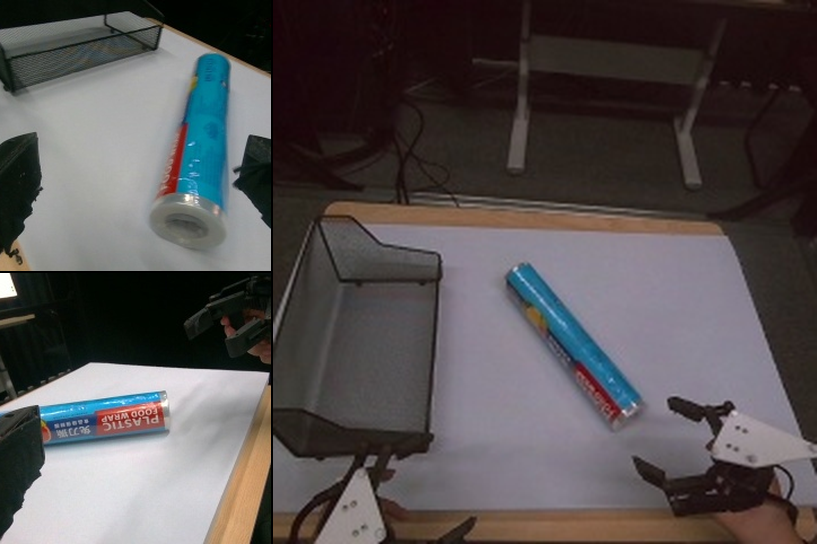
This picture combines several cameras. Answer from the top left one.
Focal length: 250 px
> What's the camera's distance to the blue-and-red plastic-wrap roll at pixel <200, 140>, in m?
0.240
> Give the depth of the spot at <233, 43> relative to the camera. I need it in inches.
63.7
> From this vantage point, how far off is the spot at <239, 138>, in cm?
34.5
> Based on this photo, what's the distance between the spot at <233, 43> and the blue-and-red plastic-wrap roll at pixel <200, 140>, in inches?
63.0
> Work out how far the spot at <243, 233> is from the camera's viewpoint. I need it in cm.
24.0
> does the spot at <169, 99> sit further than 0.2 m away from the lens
yes
